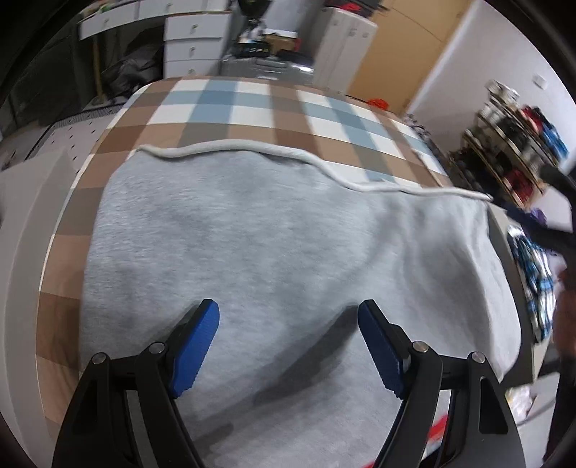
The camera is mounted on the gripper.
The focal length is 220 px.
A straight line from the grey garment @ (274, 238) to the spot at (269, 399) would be 9.9cm long.
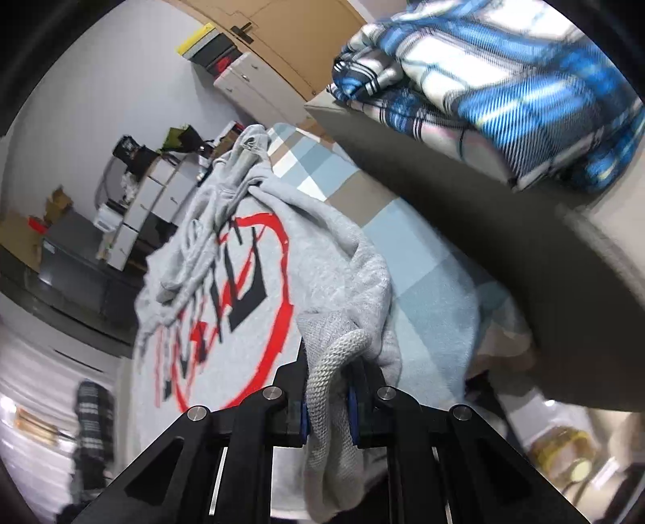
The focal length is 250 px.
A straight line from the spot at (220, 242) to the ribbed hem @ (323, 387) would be 29.6cm long.
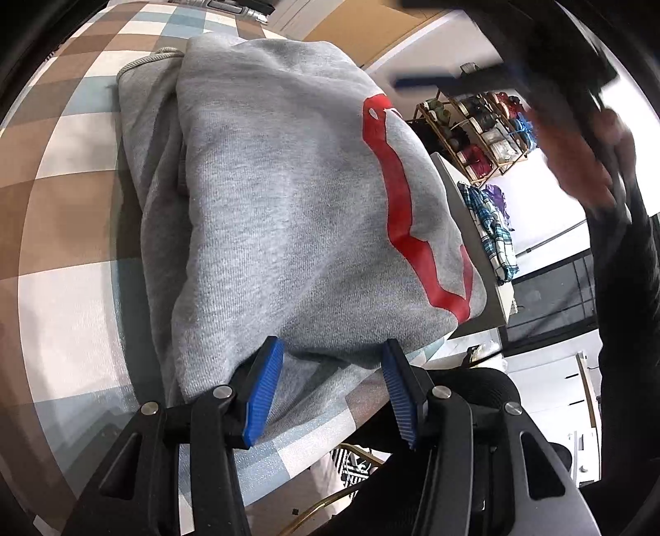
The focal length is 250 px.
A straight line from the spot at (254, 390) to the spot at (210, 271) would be 4.4cm long.
